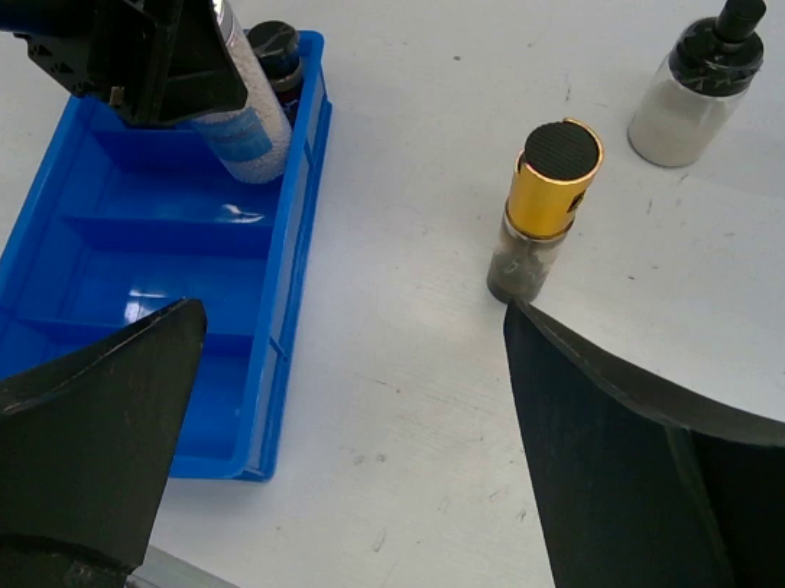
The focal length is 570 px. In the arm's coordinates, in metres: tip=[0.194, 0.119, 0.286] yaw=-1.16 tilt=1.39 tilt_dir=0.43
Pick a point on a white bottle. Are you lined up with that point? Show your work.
White bottle: at (698, 85)
Where the gripper would land if it went straight down: (398, 463)
Offset right in the image ≈ 0.225 m
Offset up in the image ≈ 0.243 m
Image right, in the arm's axes = (cos(yaw), sin(yaw)) = (cos(-1.16), sin(-1.16)) = (0.399, -0.917)
Image up, in the arm's axes = (-sin(yaw), cos(yaw)) = (0.917, 0.399)
Move = offset right × image right + offset up × image up = 0.225 × (0.399, -0.917) + 0.243 × (0.917, 0.399) = (0.313, -0.109) m
Target = tip + move = (0.194, 0.119) + (0.313, -0.109) = (0.507, 0.010) m
Length of the move = √(0.313² + (-0.109)²) = 0.331 m
Lined up (within 0.02 m)? 0.331 ≥ 0.02, so no
